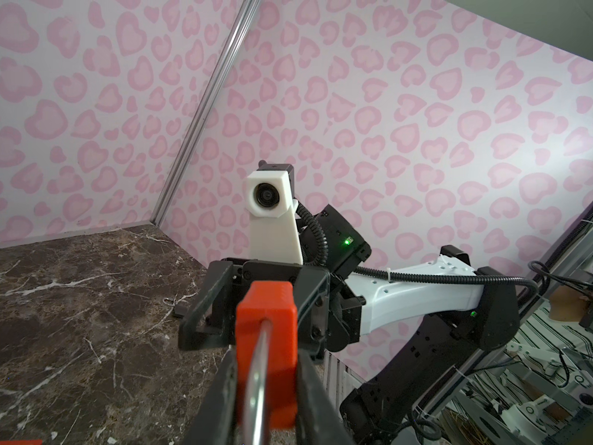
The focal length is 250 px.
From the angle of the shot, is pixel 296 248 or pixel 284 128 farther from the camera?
pixel 284 128

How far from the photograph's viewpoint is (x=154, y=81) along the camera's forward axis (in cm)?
58.8

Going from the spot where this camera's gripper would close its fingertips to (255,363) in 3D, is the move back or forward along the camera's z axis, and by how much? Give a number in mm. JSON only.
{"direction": "back", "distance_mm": 19}

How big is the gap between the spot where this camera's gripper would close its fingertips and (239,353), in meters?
0.015

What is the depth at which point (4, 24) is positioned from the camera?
31.5cm

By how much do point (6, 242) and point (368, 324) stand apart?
67.9 centimetres

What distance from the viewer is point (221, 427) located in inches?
2.31

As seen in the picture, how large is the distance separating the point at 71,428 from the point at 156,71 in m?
0.672

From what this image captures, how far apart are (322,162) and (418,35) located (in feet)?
1.263

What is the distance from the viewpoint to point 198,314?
153mm

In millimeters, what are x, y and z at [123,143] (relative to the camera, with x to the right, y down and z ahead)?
(-449, -191, 591)

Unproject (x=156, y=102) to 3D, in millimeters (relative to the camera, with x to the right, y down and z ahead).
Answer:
(-376, -301, 621)

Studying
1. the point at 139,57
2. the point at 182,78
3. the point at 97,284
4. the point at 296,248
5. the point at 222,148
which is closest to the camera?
the point at 296,248

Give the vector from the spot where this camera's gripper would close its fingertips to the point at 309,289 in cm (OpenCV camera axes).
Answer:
(2.1, -0.7, 8.3)

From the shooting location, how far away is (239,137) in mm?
799

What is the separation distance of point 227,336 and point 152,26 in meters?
0.647

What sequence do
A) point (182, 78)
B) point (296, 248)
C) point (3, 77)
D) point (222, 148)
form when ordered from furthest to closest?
point (222, 148) > point (182, 78) > point (3, 77) > point (296, 248)

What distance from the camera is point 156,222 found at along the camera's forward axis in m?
0.847

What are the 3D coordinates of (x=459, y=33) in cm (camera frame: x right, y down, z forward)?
(40.7, -44.7, 69.0)

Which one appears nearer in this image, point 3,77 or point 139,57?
point 3,77

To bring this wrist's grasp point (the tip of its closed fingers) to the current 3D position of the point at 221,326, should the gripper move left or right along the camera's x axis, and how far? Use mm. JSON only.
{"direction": "left", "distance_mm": 48}

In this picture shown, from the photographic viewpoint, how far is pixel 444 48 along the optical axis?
698 mm

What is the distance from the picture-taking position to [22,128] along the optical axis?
0.389 meters

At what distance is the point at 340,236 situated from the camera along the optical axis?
27.7 centimetres

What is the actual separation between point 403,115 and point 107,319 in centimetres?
84.3

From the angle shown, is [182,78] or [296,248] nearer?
[296,248]

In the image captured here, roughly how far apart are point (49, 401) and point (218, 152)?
2.264 ft
